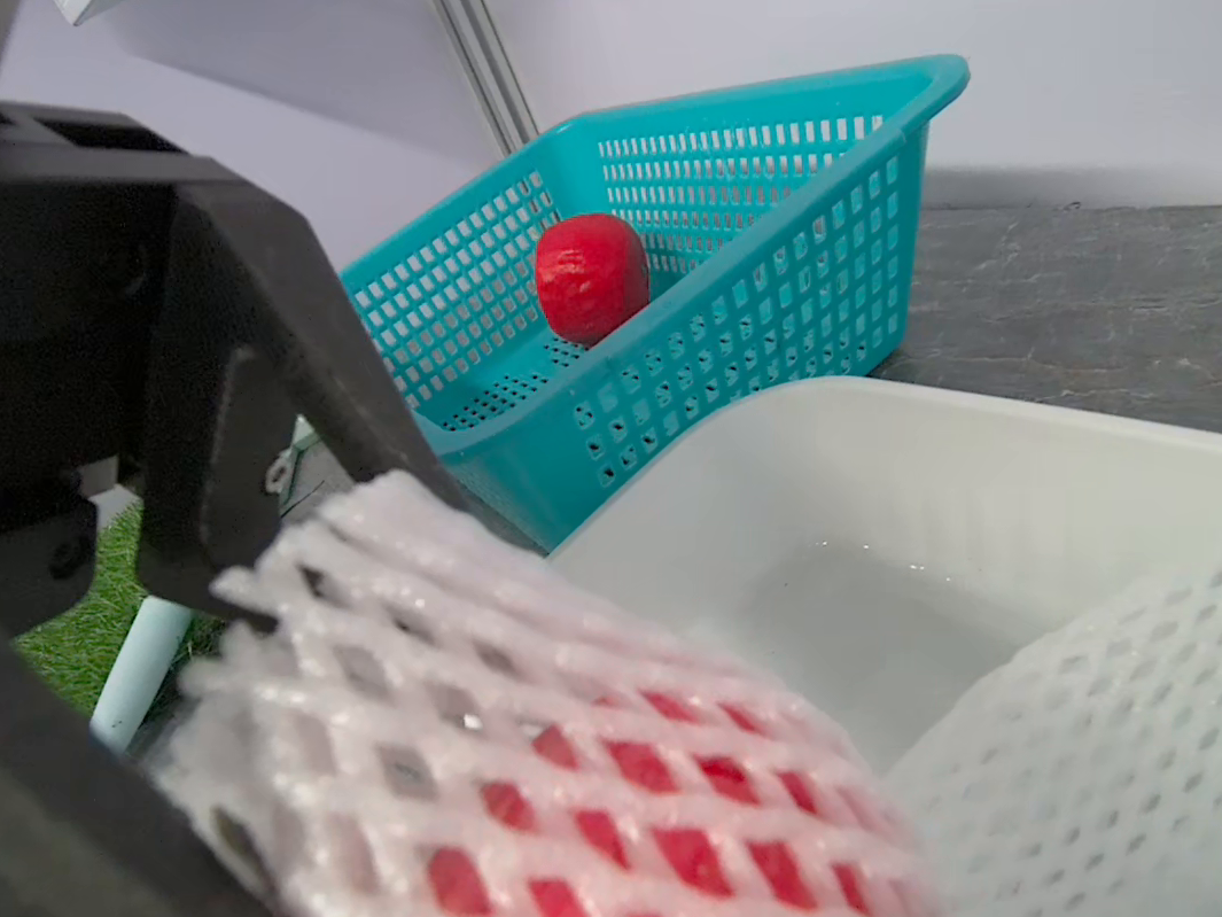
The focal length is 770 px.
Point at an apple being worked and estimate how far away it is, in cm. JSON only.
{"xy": [593, 271], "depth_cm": 45.9}
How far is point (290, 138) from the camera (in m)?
0.656
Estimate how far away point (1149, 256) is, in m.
0.340
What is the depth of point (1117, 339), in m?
0.312
